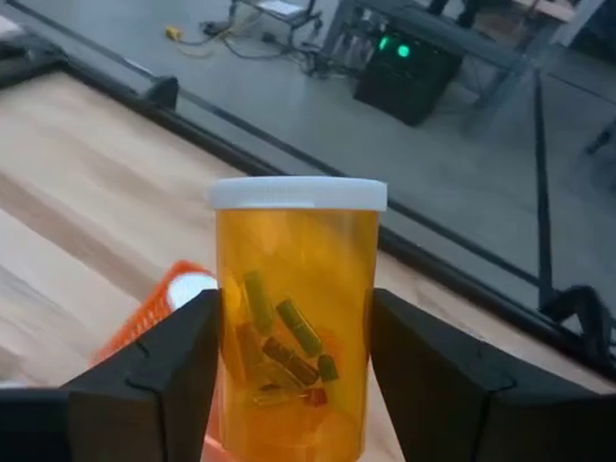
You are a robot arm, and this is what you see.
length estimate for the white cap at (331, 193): 1.5 in
